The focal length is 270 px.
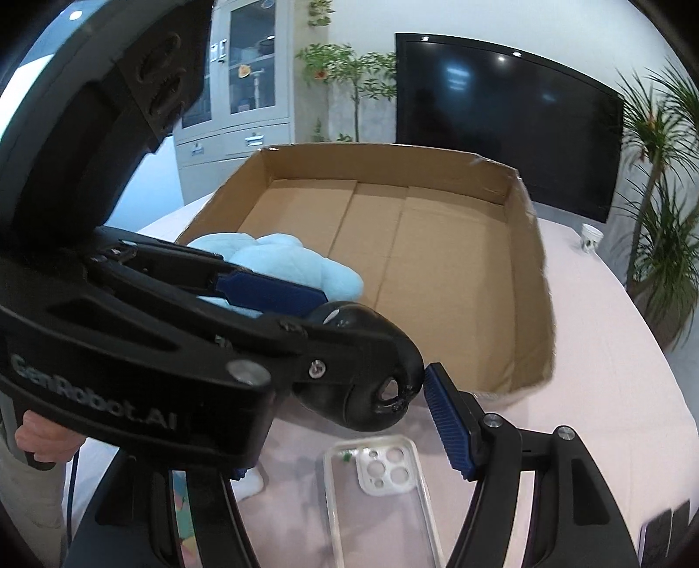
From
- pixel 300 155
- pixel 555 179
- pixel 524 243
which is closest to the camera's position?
pixel 524 243

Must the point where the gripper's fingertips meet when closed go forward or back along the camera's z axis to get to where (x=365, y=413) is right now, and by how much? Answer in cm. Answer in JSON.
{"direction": "back", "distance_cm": 2.7}

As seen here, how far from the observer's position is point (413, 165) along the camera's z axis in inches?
14.93

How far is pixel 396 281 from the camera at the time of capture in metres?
0.314

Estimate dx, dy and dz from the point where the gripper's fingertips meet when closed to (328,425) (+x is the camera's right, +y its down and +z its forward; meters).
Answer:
(-0.021, 0.080, 0.091)

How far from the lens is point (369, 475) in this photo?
182 mm

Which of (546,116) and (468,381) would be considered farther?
(546,116)

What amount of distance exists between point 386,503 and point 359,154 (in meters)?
0.446

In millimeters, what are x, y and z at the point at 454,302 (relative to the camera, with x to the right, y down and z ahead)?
(117, 9, 290)

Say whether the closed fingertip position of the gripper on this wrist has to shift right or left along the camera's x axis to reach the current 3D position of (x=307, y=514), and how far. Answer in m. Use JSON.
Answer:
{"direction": "left", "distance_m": 0.034}

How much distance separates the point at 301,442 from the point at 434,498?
0.123 meters

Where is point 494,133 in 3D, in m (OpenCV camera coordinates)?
(0.578, -0.649, 0.832)

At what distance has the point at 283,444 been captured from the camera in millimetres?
203

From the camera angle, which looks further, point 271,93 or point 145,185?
point 145,185

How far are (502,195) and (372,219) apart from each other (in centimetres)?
21.6

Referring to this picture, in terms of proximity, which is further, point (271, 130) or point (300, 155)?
point (271, 130)

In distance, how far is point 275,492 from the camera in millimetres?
166

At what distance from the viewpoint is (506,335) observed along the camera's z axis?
10.15 inches

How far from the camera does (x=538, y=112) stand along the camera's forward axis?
70.0 centimetres

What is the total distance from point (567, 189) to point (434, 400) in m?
1.291

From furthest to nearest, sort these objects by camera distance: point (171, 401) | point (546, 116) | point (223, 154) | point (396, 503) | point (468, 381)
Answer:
1. point (223, 154)
2. point (546, 116)
3. point (468, 381)
4. point (396, 503)
5. point (171, 401)

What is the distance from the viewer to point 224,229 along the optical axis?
1.163ft

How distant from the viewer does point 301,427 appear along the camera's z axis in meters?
0.218

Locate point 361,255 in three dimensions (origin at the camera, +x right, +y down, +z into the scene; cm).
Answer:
(1.3, -4.9, 34.2)

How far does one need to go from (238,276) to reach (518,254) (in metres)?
0.324

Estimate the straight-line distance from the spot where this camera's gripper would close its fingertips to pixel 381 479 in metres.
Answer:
0.125

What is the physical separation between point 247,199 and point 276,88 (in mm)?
864
